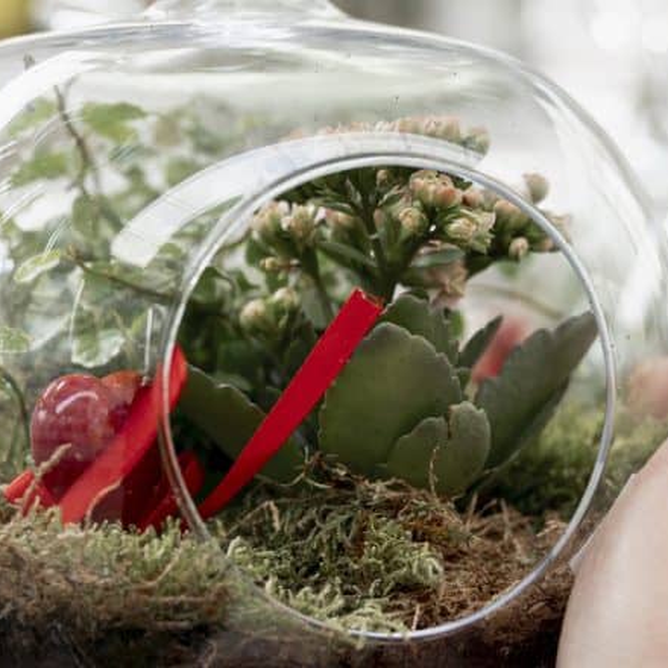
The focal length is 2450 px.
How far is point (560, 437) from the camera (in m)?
0.627
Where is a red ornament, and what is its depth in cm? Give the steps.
Pixel: (78, 422)
Endpoints: (43, 483), (122, 372)
Apparent span = √((122 − 43)² + (483 − 372)²) = 136 px
Real span ≈ 3.1 cm
Distance from the camera = focal length × real span ÷ apparent span = 2450 × 3.1 ÷ 136 = 55.8 cm
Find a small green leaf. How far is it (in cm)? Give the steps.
Pixel: (533, 384)
Endpoints: (486, 465), (586, 313)
Apparent span = √((586 − 486)² + (465 − 313)²) = 182 px
Real span ≈ 4.5 cm
Distance from the camera = focal length × real span ÷ apparent span = 2450 × 4.5 ÷ 182 = 60.6 cm
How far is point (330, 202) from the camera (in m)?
0.584
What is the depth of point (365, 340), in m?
0.573
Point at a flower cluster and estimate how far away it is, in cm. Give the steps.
Pixel: (395, 225)
Endpoints: (249, 249), (562, 216)
Apparent span = √((562 − 249)² + (249 − 216)²) = 315 px
Real span ≈ 7.6 cm
Distance from the camera = focal length × real span ÷ apparent span = 2450 × 7.6 ÷ 315 = 59.1 cm
